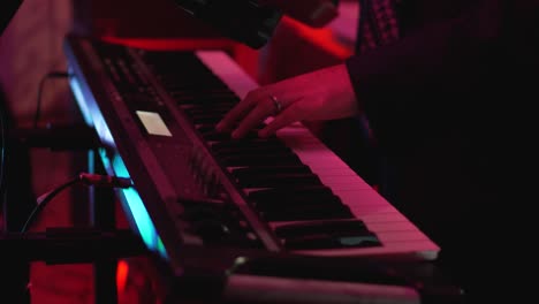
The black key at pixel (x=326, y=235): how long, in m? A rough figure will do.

0.09 meters

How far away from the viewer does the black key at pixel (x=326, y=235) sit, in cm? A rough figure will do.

105 centimeters

